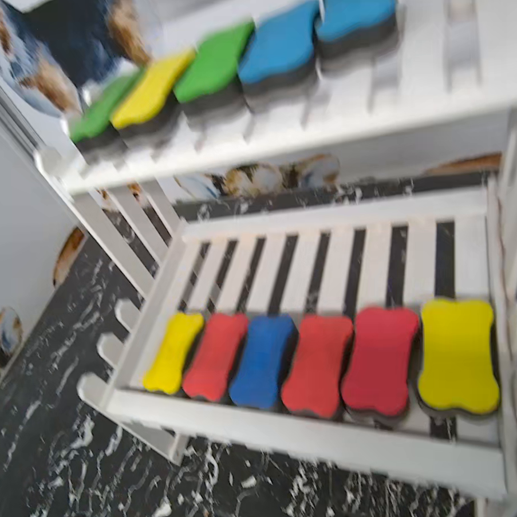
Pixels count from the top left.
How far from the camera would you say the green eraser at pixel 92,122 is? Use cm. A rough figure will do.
25 centimetres
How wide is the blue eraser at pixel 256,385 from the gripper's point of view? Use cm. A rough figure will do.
3 centimetres
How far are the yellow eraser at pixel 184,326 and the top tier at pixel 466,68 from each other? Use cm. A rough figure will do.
24 centimetres
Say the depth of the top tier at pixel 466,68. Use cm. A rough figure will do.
16 centimetres
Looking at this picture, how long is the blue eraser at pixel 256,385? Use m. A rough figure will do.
0.07 metres
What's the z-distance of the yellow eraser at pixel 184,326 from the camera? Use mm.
326 millimetres
